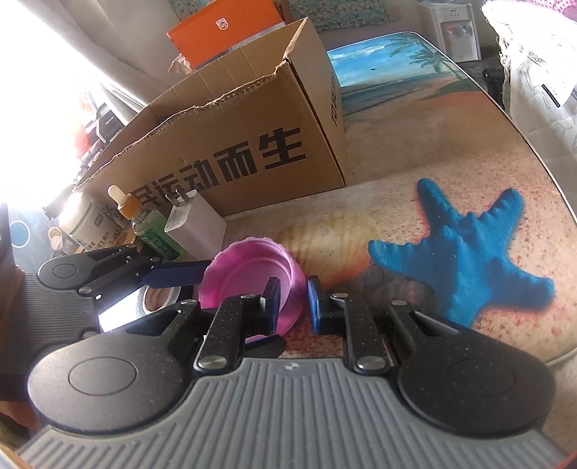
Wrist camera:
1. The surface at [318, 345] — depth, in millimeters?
148 mm
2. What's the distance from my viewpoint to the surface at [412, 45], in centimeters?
36.8 cm
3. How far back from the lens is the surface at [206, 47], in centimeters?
91.9 cm
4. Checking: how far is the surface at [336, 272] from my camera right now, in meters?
0.175 m
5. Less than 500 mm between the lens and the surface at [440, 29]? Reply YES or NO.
NO
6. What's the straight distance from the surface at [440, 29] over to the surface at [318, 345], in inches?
62.3 in
